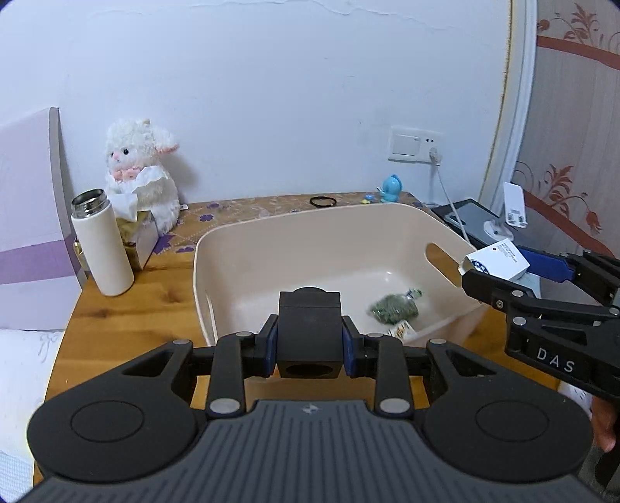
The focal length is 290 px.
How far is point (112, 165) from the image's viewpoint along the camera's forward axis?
1.348 ft

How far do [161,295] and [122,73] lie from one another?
446mm

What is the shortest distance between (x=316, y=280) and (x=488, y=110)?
28.80 inches

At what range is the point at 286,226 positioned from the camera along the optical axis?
0.34 meters

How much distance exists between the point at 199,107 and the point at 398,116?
44.8cm

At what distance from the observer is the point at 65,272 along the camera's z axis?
0.47m

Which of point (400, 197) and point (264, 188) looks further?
point (400, 197)

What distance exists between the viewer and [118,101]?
0.43 m

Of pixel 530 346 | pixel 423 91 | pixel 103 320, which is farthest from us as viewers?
pixel 423 91

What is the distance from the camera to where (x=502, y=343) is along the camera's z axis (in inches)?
12.71

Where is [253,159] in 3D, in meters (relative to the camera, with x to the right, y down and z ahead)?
(-0.124, -0.198, 0.594)

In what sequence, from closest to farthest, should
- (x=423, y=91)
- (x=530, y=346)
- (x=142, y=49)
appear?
(x=530, y=346) < (x=142, y=49) < (x=423, y=91)

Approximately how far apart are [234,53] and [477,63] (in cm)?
62.3

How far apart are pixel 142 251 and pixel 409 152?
2.095 ft

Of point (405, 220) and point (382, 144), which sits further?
point (382, 144)

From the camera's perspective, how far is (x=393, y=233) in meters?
0.40

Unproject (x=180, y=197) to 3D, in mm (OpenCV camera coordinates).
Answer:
(-292, -121, 594)

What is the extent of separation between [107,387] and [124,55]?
61.2 cm

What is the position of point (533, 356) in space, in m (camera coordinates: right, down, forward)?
(0.095, 0.045, 0.091)

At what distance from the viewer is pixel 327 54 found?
496 millimetres

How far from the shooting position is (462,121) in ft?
2.17

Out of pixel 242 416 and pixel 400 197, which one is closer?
pixel 242 416

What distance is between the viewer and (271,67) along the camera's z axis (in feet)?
1.60
